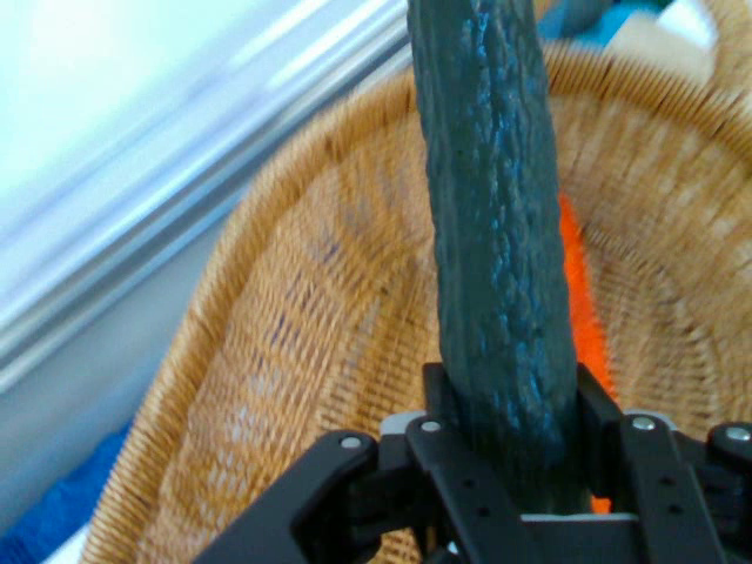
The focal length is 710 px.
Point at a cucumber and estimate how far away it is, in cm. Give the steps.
Location: (494, 235)
Edges: (436, 259), (562, 246)
Size in the image = √((562 − 436)² + (259 − 246)²) = 127 px
Real size ≈ 2.8 cm
Distance from the camera = focal length × real size ÷ size in the image = 710 × 2.8 ÷ 127 = 15.7 cm
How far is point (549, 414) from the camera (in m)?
0.152
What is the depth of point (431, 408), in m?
0.153
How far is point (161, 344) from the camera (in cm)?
54.4
